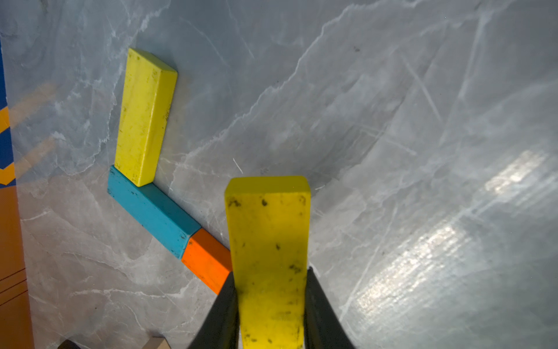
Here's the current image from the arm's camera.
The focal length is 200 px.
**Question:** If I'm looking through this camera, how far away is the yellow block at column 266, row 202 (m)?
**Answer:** 0.066 m.

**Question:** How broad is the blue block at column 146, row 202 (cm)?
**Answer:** 3.2 cm.

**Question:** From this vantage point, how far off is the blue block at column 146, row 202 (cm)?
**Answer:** 15.9 cm.

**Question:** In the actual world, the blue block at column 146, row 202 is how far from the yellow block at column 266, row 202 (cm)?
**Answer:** 13.7 cm.

